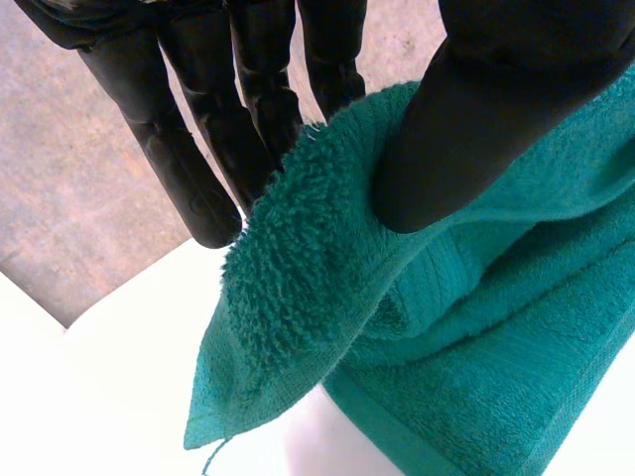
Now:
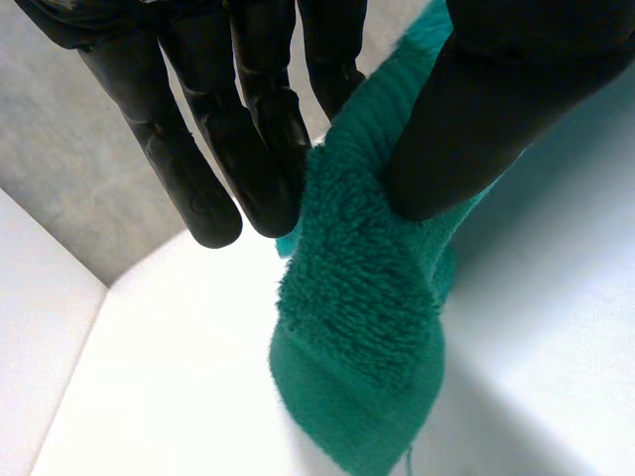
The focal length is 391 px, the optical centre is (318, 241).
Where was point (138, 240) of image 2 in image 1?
[99, 278]
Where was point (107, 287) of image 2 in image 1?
[66, 327]
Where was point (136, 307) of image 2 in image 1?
[94, 352]
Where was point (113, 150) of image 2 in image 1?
[75, 188]
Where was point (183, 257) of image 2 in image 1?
[145, 297]
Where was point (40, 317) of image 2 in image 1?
out of view
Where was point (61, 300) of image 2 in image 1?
[12, 346]
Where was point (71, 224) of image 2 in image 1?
[28, 263]
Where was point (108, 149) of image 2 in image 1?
[69, 187]
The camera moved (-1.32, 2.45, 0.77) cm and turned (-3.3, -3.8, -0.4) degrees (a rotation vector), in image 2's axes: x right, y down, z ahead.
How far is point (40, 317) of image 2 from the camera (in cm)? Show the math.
In image 1: out of view, so can't triangulate
Depth by eye ≈ 49.2 cm
